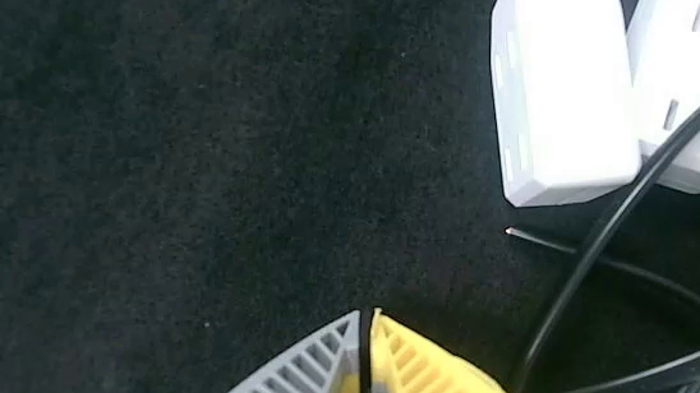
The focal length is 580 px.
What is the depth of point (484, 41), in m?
0.132
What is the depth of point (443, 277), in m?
0.129
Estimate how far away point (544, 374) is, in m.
0.129
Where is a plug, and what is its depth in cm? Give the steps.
Location: (560, 70)
Edge pixels: (492, 78), (627, 63)
Span in pixels = √((627 − 492)² + (78 − 63)²) = 136 px
True span ≈ 2.7 cm
Depth = focal length × true span / span in pixels = 580 × 2.7 / 136 = 11.5 cm
